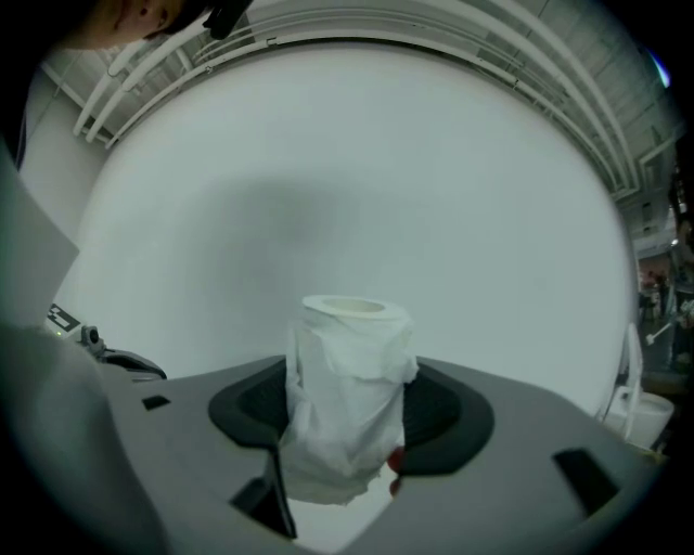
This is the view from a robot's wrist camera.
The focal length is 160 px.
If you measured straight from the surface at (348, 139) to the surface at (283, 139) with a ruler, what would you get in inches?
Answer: 5.1 in.
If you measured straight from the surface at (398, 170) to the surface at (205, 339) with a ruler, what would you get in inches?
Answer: 16.5 in.
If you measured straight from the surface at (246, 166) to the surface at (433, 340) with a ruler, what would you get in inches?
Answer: 17.0 in.
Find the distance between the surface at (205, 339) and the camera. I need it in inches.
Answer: 7.9 in.
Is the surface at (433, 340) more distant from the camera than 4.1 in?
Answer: Yes.
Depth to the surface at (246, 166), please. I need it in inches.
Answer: 9.6 in.
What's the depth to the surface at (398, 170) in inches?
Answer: 9.5 in.
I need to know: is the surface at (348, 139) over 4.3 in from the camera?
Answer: Yes.
